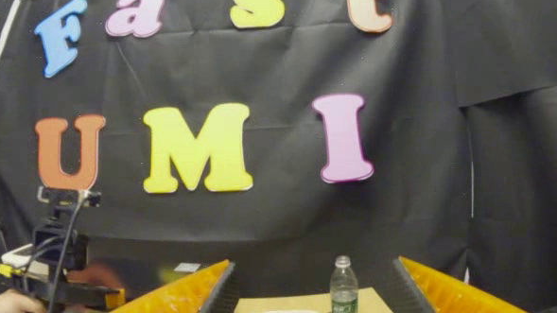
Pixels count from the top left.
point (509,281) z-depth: 64.9 cm
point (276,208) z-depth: 92.6 cm
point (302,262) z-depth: 91.7 cm
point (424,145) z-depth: 92.1 cm
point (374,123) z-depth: 93.3 cm
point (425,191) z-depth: 90.9 cm
